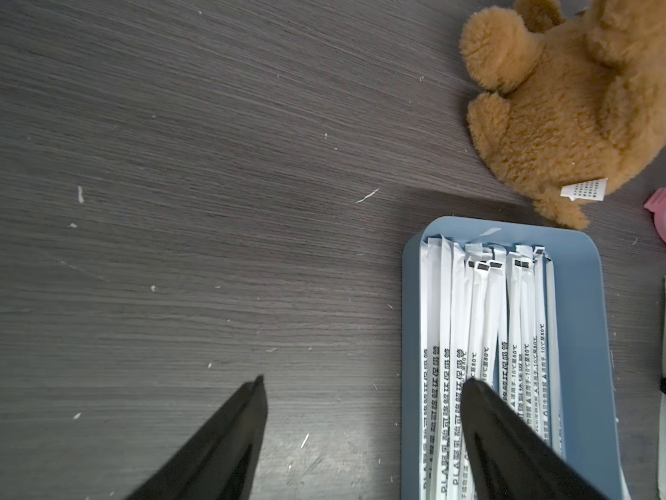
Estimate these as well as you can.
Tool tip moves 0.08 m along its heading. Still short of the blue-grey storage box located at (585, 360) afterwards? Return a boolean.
True
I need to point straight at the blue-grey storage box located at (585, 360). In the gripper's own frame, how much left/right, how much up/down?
Right 0.205 m, down 0.114 m
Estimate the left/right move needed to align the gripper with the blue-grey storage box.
Right 0.205 m
